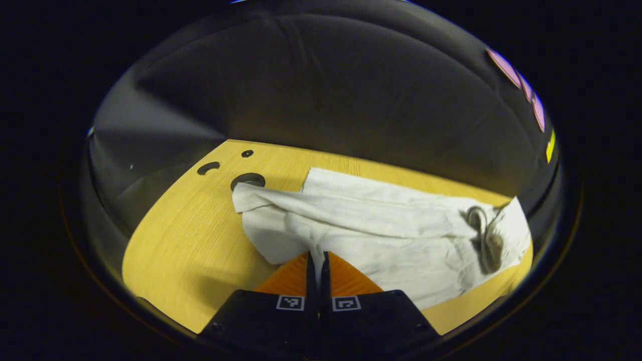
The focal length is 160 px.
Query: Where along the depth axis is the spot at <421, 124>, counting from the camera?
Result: 7.2 inches
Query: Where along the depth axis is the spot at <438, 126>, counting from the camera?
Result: 7.0 inches
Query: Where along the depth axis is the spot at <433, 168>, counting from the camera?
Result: 10.2 inches
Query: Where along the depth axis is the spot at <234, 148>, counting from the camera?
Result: 11.2 inches
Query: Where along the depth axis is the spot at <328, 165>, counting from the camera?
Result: 10.6 inches
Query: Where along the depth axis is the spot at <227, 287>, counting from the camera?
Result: 4.4 inches
